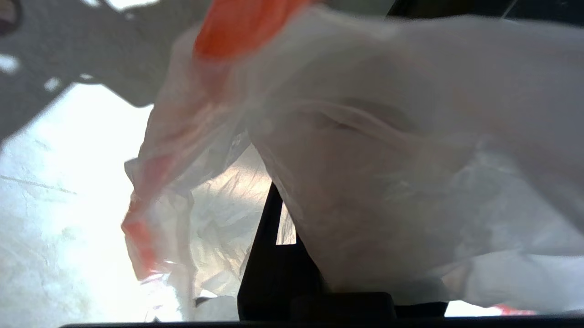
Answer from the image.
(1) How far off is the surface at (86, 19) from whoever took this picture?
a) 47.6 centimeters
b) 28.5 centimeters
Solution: b
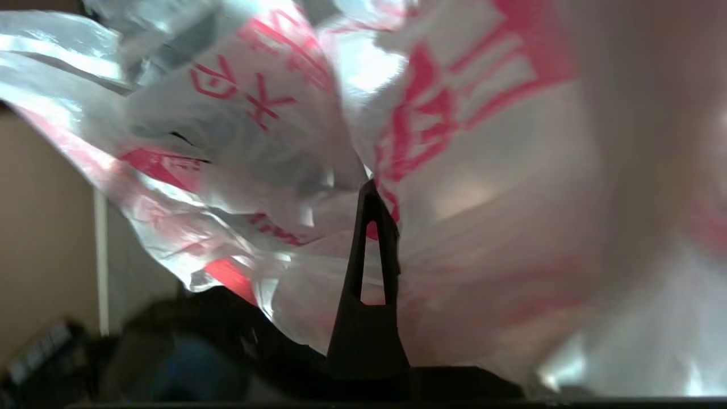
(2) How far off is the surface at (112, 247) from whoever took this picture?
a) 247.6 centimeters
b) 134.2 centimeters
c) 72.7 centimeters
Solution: c
